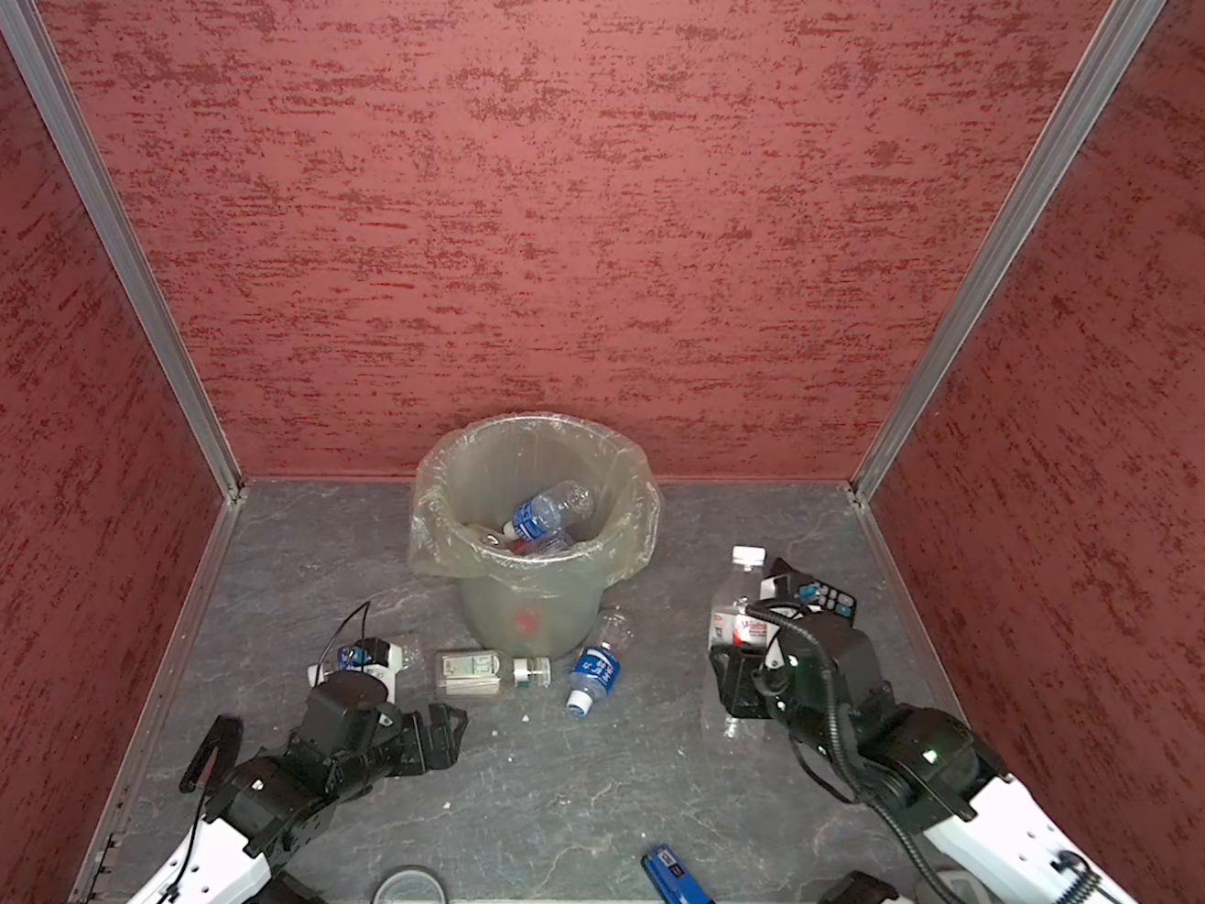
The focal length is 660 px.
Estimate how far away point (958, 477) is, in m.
1.017
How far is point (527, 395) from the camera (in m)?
1.117
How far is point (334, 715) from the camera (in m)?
0.580
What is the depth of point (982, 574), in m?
0.964
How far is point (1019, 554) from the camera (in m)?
0.892
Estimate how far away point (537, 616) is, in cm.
90.2
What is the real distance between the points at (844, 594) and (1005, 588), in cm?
21.3
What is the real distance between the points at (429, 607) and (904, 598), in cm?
81.2
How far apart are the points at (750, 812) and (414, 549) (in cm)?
55.7
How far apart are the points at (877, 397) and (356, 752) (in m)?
1.020
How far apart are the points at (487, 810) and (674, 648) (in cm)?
36.8
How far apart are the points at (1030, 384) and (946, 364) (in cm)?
18.2
